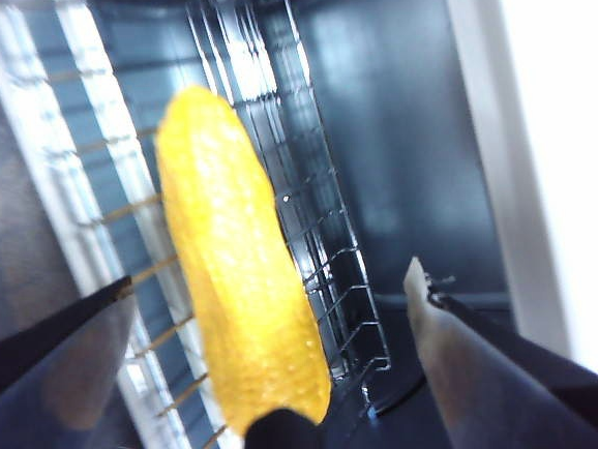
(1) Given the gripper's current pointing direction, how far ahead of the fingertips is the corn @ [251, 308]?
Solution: 0.026 meters
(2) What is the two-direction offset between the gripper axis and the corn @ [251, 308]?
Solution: left: 0.008 meters and down: 0.025 meters
